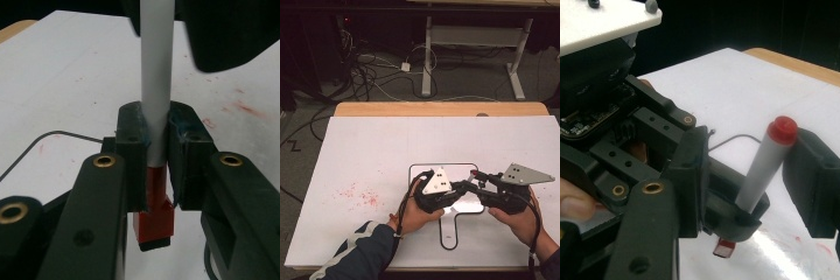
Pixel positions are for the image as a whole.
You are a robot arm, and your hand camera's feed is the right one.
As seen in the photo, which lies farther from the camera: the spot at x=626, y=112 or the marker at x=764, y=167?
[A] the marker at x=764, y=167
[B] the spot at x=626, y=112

[B] the spot at x=626, y=112

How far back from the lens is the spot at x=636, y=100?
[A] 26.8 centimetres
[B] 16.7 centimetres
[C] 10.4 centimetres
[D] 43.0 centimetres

[B] 16.7 centimetres

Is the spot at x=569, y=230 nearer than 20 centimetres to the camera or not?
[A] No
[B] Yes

[B] Yes

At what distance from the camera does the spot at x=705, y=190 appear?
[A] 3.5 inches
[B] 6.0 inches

[A] 3.5 inches

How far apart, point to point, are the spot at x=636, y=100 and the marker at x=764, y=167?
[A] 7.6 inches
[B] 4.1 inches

[B] 4.1 inches

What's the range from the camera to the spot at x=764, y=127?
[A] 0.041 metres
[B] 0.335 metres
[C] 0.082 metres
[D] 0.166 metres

[B] 0.335 metres

